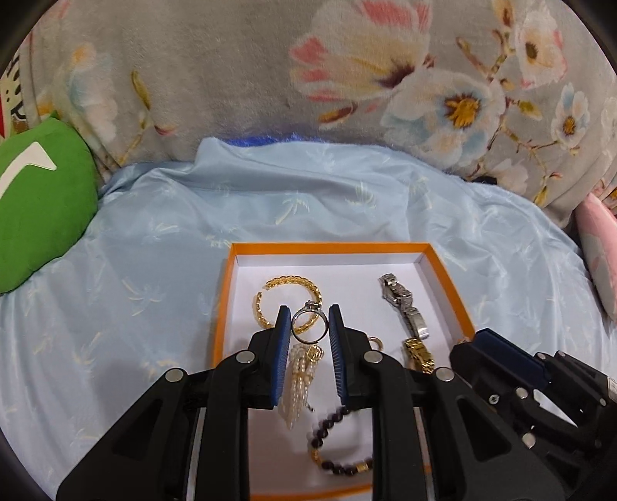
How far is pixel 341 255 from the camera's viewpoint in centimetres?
23.3

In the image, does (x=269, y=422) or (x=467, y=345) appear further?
(x=269, y=422)

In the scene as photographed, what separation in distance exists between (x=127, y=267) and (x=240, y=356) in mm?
208

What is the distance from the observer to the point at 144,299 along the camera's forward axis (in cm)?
18.2

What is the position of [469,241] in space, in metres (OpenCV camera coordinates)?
(0.208, -0.012, 0.256)

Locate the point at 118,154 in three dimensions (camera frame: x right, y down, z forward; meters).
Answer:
(-0.331, -0.166, 0.288)

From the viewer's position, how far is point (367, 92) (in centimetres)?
26.2

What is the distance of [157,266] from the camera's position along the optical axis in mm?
211

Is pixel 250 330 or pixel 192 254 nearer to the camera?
pixel 250 330

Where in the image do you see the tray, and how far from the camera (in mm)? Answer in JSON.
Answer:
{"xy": [328, 246], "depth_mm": 224}

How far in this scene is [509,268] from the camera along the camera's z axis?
0.800ft

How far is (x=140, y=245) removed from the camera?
224 mm

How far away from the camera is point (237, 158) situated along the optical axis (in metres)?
0.275

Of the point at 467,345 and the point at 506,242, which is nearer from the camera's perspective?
the point at 467,345

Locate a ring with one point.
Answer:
(307,326)

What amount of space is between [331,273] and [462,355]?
15.3cm

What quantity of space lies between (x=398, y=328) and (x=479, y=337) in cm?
9.2

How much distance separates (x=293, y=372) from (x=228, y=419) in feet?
0.380

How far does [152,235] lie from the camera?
9.41 inches
